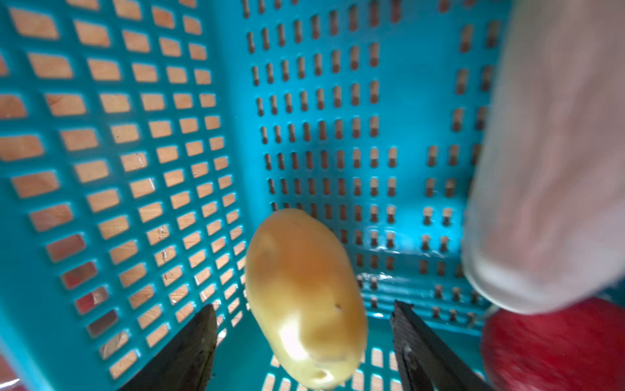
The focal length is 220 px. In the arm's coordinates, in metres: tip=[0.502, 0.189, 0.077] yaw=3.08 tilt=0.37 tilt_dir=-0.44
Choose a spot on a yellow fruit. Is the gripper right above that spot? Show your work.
Yellow fruit: pixel (307, 306)
Spot straight below the gripper: (303, 311)
Gap right in the image: about 0.001 m
Gap up in the image: about 0.001 m
Image right, in the arm's axes = (cos(yaw), sin(yaw)) = (cos(3.08), sin(3.08)) = (-0.998, 0.062)
Image up, in the arm's axes = (-sin(yaw), cos(yaw)) = (-0.062, -0.998)
Move = gap right * image right + gap up * image up = 0.001 * (-0.998, 0.062) + 0.001 * (-0.062, -0.998) = (-0.001, -0.001) m
New position = tip + move = (0.502, 0.189) + (-0.001, -0.001) = (0.501, 0.188) m
Length of the move = sqrt((-0.001)^2 + (-0.001)^2) = 0.001 m
Lined up (within 0.02 m)? 0.001 < 0.02, so yes
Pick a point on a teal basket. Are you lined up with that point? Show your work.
Teal basket: pixel (189, 116)
Spot straight below the gripper: (303, 311)
Gap right in the image: about -0.073 m
Gap up in the image: about 0.074 m
Image right, in the arm's axes = (cos(yaw), sin(yaw)) = (cos(3.08), sin(3.08)) = (-0.998, 0.062)
Image up, in the arm's axes = (-sin(yaw), cos(yaw)) = (-0.062, -0.998)
Move = gap right * image right + gap up * image up = -0.073 * (-0.998, 0.062) + 0.074 * (-0.062, -0.998) = (0.068, -0.078) m
New position = tip + move = (0.502, 0.189) + (0.068, -0.078) = (0.570, 0.111) m
Length of the move = sqrt(0.068^2 + (-0.078)^2) = 0.103 m
Lined up (within 0.02 m)? 0.103 >= 0.02, so no
